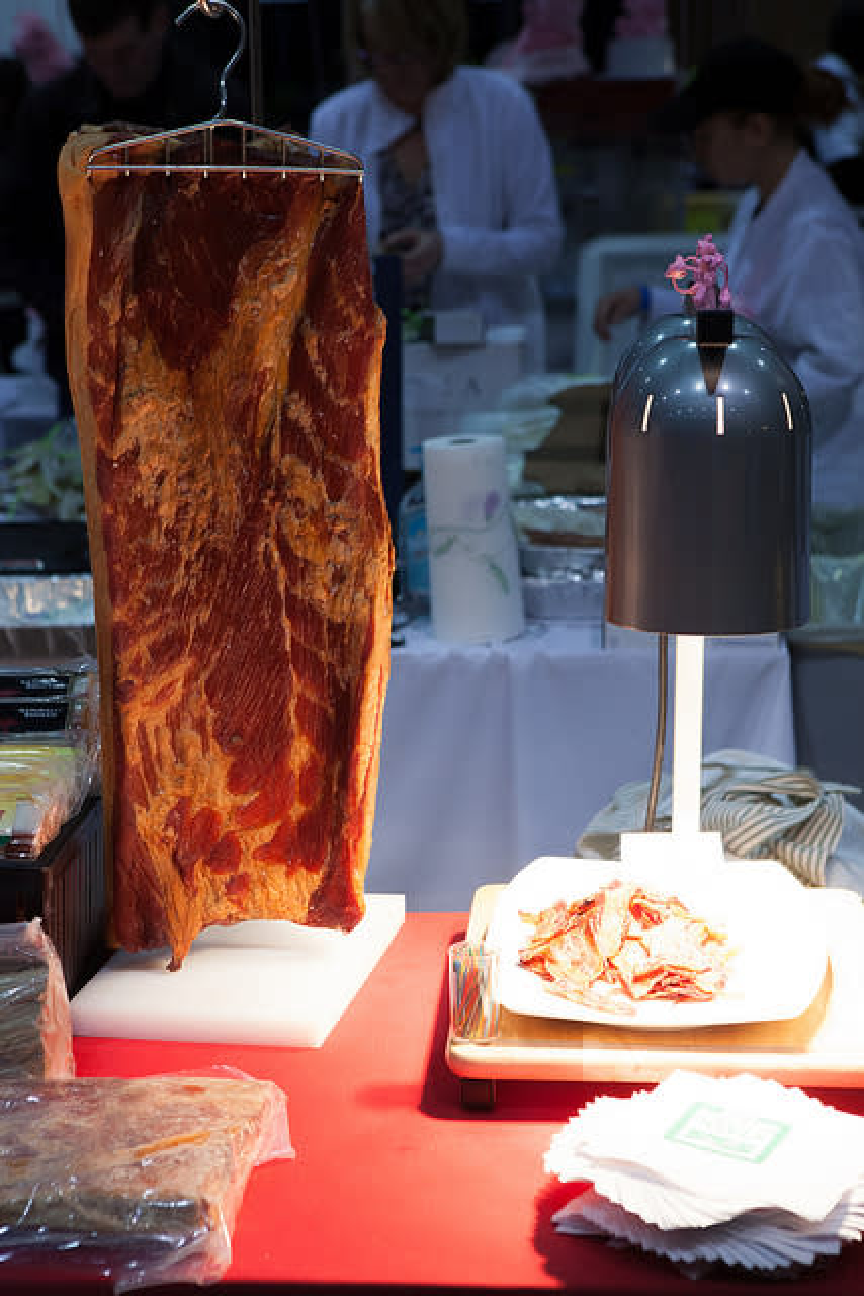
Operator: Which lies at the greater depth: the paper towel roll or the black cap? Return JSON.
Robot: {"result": "black cap"}
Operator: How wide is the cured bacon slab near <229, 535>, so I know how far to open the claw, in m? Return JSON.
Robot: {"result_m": 0.25}
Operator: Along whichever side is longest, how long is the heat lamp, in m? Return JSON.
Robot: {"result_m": 0.51}
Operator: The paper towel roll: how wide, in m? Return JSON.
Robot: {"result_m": 0.12}
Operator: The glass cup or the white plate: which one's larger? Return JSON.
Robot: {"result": "white plate"}
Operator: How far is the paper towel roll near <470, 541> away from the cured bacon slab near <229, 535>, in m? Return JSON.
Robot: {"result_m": 1.13}
